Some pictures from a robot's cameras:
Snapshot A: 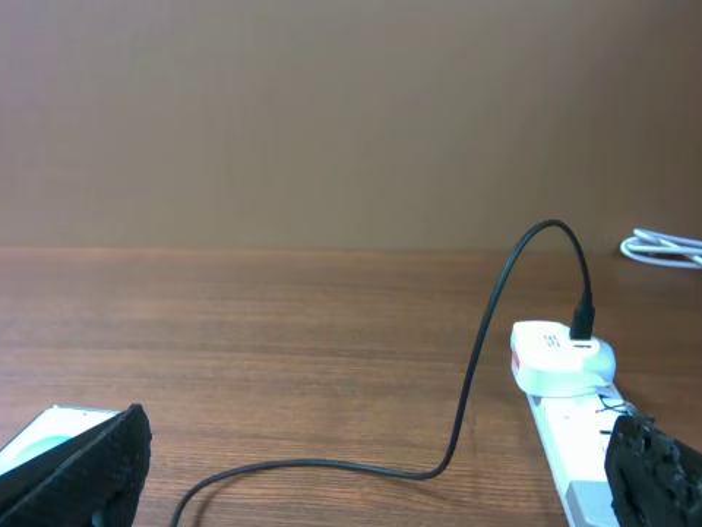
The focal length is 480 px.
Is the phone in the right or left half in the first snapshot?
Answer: Left
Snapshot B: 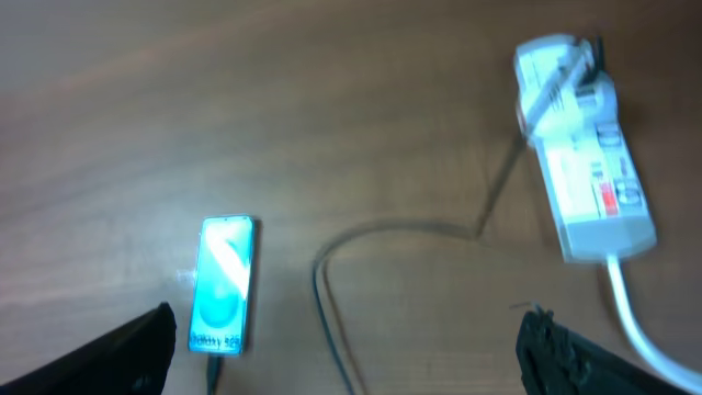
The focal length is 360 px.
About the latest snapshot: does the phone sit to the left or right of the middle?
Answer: Left
